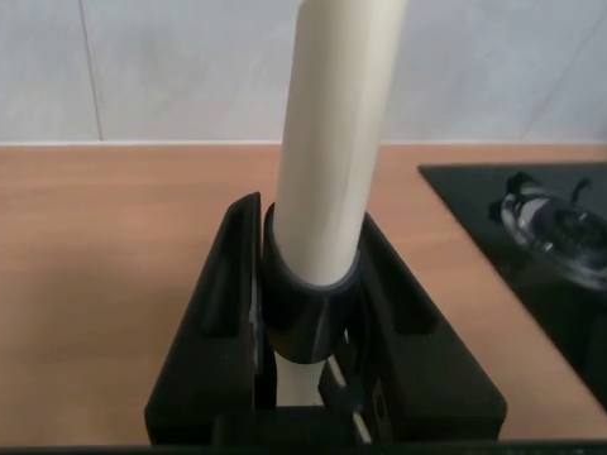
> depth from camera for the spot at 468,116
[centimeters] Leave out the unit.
71.8
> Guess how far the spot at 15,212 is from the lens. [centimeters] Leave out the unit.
38.9
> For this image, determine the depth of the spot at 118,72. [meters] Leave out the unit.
0.480
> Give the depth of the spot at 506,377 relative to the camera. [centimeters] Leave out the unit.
42.1
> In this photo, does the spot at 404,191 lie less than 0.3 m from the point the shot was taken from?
No.
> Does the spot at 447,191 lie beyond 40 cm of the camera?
Yes.
